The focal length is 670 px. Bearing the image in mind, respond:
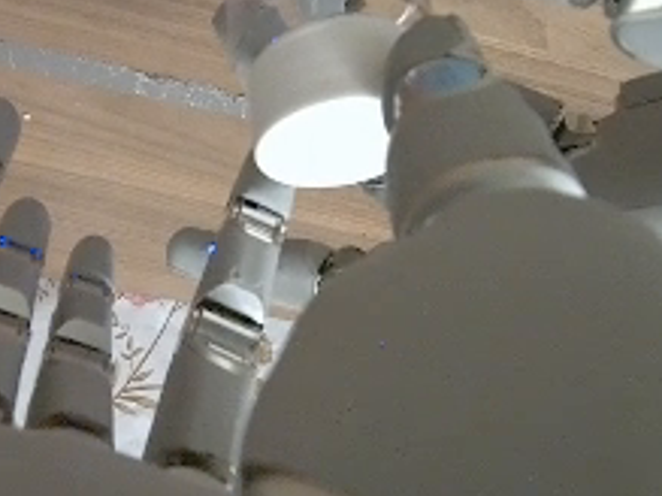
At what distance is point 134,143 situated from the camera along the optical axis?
0.373m

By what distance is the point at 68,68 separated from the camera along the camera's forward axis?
1.035 feet

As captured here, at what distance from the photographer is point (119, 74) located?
324 mm

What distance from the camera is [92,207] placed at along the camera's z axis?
0.431 m

